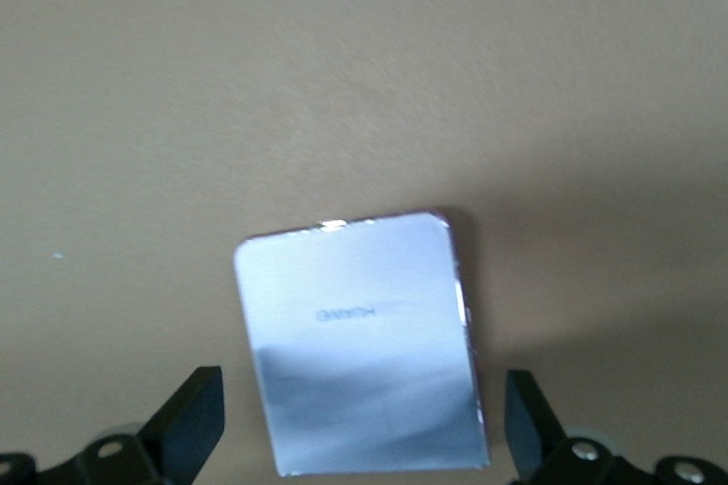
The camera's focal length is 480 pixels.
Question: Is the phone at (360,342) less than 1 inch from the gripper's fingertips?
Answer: yes

